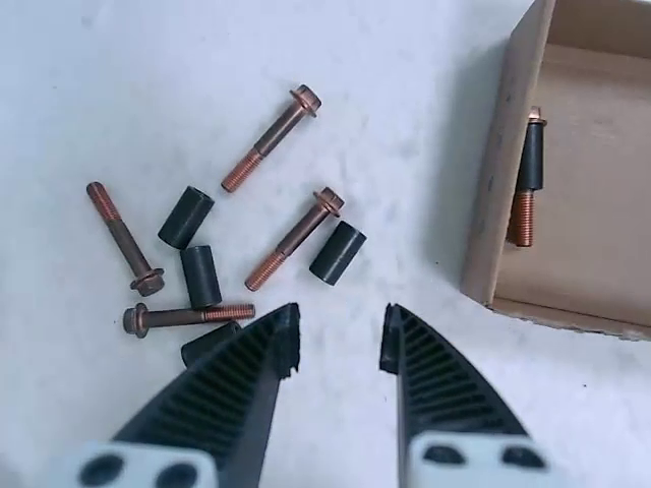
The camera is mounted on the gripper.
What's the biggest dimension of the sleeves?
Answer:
It's 1.4in long.
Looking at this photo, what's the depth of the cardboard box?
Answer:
I'd estimate 8.5in.
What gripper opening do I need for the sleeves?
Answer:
My estimate is 0.7in.
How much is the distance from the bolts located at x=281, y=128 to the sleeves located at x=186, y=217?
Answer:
About 2.9in apart.
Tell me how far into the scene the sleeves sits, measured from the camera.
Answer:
10.3in from the camera.
